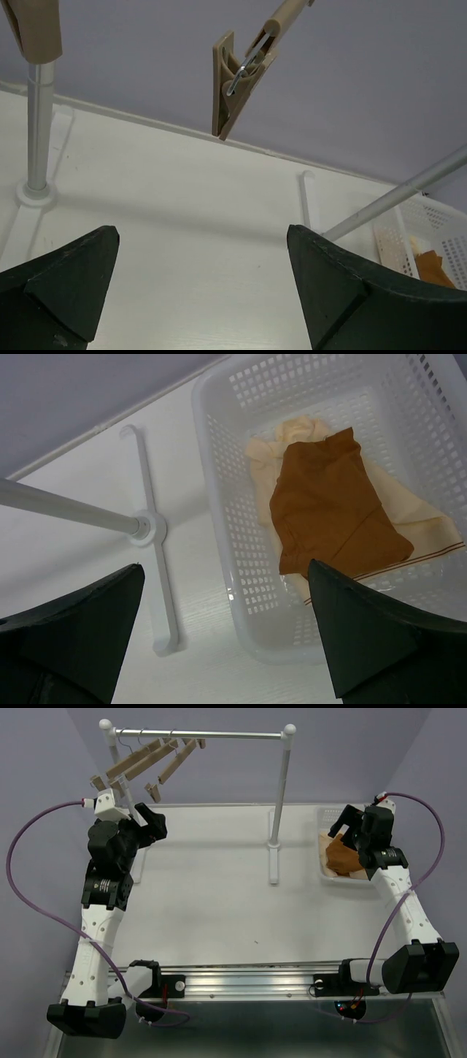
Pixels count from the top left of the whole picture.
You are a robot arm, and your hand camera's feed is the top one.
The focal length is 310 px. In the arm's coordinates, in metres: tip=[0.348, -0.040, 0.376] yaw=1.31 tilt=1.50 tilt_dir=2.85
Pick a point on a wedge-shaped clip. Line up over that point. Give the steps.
Wedge-shaped clip: at (232, 88)
Spot straight below the gripper: (112, 348)
Error right in the image ≈ 0.009 m
Error up in the image ≈ 0.084 m
Image right, in the arm's axes = (cos(yaw), sin(yaw)) = (cos(1.31), sin(1.31)) = (0.258, 0.966)
Image up, in the arm's axes = (-sin(yaw), cos(yaw)) = (-0.966, 0.258)
Move = error right · image right + error up · image up = 0.009 · (0.258, 0.966) + 0.084 · (-0.966, 0.258) = (-0.079, 0.030) m
Goal = tip + move = (0.348, -0.040) + (-0.079, 0.030) = (0.269, -0.010) m
Distance to move = √((-0.079)² + 0.030²) = 0.085 m
Lined up before the move (within 0.02 m)? 0.085 ≥ 0.02, so no
